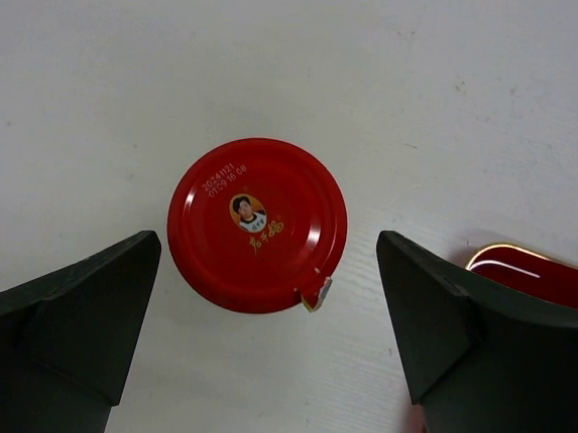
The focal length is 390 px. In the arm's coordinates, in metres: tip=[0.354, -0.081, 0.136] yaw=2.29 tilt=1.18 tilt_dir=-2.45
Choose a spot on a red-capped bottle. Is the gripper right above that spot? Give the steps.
Red-capped bottle: at (256, 223)
Going straight down, the gripper lands at: (266, 240)
Gap right in the image ≈ -0.005 m
Gap up in the image ≈ 0.004 m
Image right, in the arm's axes = (cos(yaw), sin(yaw)) = (cos(2.29), sin(2.29)) = (-0.659, 0.752)
Image up, in the arm's axes = (-sin(yaw), cos(yaw)) = (-0.752, -0.659)
Move = gap right · image right + gap up · image up = -0.005 · (-0.659, 0.752) + 0.004 · (-0.752, -0.659) = (0.000, -0.006) m
New position = tip + move = (0.354, -0.081) + (0.000, -0.006) = (0.354, -0.087) m
Length of the move = √(0.000² + (-0.006)²) = 0.006 m
Lined up (within 0.02 m)? 0.006 < 0.02, so yes
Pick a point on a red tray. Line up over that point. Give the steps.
Red tray: at (544, 277)
Going straight down, the gripper lands at: (266, 240)
Gap right in the image ≈ 0.192 m
Gap up in the image ≈ -0.004 m
Image right, in the arm's axes = (cos(yaw), sin(yaw)) = (cos(2.29), sin(2.29)) = (-0.659, 0.752)
Image up, in the arm's axes = (-sin(yaw), cos(yaw)) = (-0.752, -0.659)
Move = gap right · image right + gap up · image up = 0.192 · (-0.659, 0.752) + (-0.004) · (-0.752, -0.659) = (-0.124, 0.147) m
New position = tip + move = (0.354, -0.081) + (-0.124, 0.147) = (0.230, 0.066) m
Length of the move = √((-0.124)² + 0.147²) = 0.192 m
Lined up before moving (within 0.02 m)? 0.192 ≥ 0.02, so no
